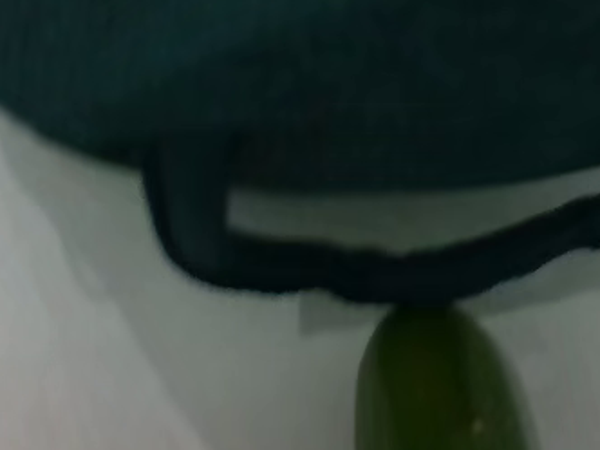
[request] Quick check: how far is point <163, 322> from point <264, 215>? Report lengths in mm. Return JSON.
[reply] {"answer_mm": 42}
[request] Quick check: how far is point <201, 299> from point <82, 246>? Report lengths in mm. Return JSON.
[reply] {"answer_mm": 39}
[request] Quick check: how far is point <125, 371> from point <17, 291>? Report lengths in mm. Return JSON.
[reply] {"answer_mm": 41}
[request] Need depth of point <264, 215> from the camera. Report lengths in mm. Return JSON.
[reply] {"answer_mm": 321}
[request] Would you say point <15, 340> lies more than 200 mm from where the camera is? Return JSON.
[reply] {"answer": true}
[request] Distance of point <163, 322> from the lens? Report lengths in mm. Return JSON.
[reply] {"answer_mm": 312}
